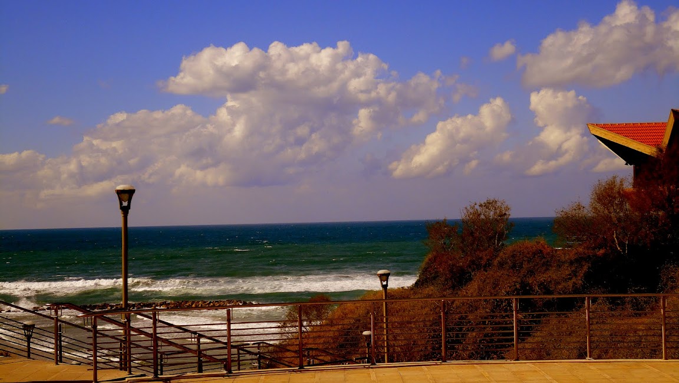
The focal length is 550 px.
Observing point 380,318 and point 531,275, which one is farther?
point 531,275

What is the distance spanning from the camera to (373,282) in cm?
4434

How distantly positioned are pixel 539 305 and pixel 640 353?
8029mm

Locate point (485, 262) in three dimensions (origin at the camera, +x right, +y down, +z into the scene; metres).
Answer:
(6.49, 3.17, 24.33)

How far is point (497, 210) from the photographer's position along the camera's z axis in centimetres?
2775

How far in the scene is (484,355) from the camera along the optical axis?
1614 centimetres

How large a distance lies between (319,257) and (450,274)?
148 ft

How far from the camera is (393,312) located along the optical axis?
20.1 metres

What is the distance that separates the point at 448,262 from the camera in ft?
84.0

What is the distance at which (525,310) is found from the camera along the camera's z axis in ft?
68.3

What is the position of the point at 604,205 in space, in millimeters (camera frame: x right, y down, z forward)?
(11329, 580, 23391)

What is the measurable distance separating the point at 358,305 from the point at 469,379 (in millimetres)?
15334

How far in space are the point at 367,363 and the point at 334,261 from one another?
184 ft

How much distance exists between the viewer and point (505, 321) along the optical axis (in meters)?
18.2

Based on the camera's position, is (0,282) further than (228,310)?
Yes

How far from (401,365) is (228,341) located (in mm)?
2432

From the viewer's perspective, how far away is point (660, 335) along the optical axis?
810cm

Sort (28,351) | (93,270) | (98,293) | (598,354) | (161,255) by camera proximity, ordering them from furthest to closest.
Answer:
(161,255) → (93,270) → (98,293) → (598,354) → (28,351)

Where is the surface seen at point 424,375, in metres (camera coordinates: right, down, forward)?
(1.12, 2.42, 7.21)

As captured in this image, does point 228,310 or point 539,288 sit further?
point 539,288

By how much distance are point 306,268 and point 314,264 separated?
3.79 metres

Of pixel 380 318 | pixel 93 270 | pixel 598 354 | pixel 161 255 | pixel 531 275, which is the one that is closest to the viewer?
pixel 598 354

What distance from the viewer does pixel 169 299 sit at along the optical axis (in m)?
39.0
